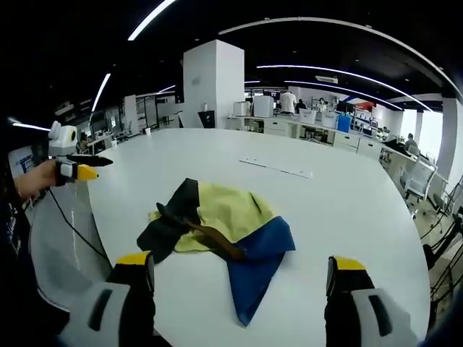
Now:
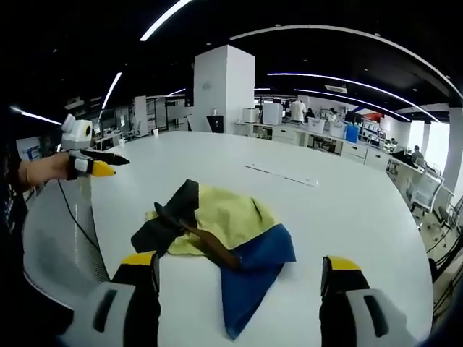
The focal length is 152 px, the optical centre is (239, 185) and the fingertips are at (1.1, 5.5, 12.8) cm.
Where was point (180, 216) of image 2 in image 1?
[184, 214]
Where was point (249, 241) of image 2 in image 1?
[251, 234]
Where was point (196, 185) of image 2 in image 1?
[195, 183]
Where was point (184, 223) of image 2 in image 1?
[188, 221]
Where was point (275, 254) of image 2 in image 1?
[276, 244]
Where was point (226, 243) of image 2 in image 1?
[229, 237]
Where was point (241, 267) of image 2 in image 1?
[246, 258]
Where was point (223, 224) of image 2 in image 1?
[225, 219]
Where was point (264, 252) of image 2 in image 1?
[266, 243]
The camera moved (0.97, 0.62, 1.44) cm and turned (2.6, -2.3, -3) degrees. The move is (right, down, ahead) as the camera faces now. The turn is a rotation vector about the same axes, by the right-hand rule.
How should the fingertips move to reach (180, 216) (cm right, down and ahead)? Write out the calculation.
Same point in image 1: (184, 214)
Lens distortion: small
Without the rotation = (184, 214) rotated by (-2.6, 2.3, 3) degrees = (189, 218)
Disparity in x = 189 − 180 = 9 px, too small to triangulate
Depth ≈ 29.3 cm
Right of the camera ≈ -12.1 cm
Down from the camera ≈ 6.4 cm
From the fingertips = (right, down, depth) − fingertips = (-12.1, 6.4, 29.3) − (1.1, 5.5, 12.8) = (-13.2, 0.9, 16.5) cm
Between the fingers? no
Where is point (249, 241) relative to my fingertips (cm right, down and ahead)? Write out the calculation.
Same point in image 1: (251, 234)
Lens distortion: small
Without the rotation = (251, 234) rotated by (-2.6, 2.3, 3) degrees = (255, 243)
Disparity in x = 255 − 249 = 6 px, too small to triangulate
Depth ≈ 22.9 cm
Right of the camera ≈ 1.6 cm
Down from the camera ≈ 8.9 cm
From the fingertips = (right, down, depth) − fingertips = (1.6, 8.9, 22.9) − (1.1, 5.5, 12.8) = (0.5, 3.4, 10.1) cm
Between the fingers? no
